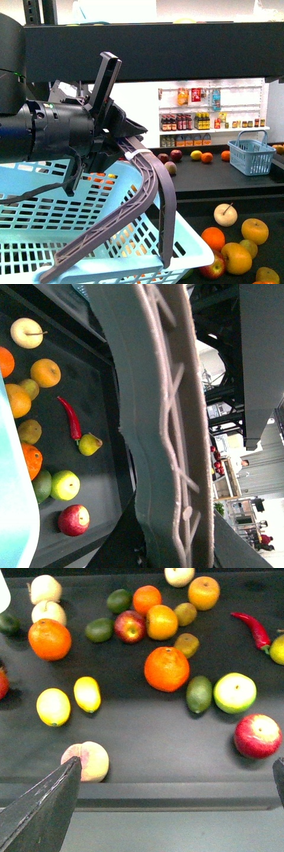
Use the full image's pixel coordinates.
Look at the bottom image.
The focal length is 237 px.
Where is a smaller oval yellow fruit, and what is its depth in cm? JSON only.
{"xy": [87, 693], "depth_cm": 50.1}
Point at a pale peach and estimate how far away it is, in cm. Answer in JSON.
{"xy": [86, 761], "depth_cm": 41.1}
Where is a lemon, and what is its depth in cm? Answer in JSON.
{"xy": [53, 706], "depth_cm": 47.8}
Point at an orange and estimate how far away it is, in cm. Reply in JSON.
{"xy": [49, 639], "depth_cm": 53.5}
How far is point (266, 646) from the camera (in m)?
0.573
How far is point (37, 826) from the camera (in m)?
0.068
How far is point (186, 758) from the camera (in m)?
0.466
